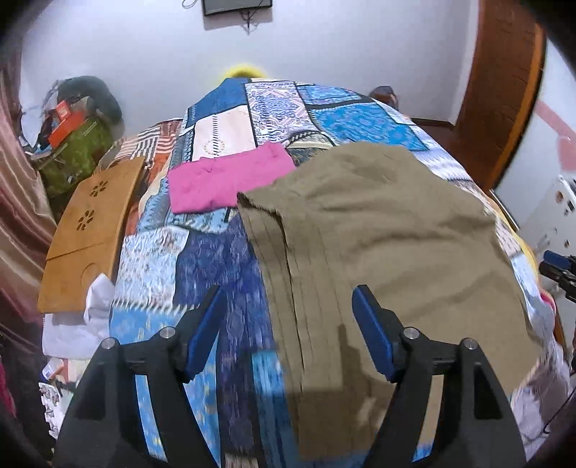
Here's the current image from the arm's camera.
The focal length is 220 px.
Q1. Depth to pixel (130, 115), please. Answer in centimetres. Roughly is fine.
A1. 109 centimetres.

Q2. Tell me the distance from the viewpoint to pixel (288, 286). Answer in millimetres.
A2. 194 millimetres.

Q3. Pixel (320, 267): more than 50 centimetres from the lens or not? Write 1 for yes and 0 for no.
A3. 0

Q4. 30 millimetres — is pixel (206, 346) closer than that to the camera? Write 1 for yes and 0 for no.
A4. 0

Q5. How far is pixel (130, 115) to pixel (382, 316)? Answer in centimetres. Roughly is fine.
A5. 176 centimetres.

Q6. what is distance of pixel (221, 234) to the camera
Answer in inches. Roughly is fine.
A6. 13 inches.

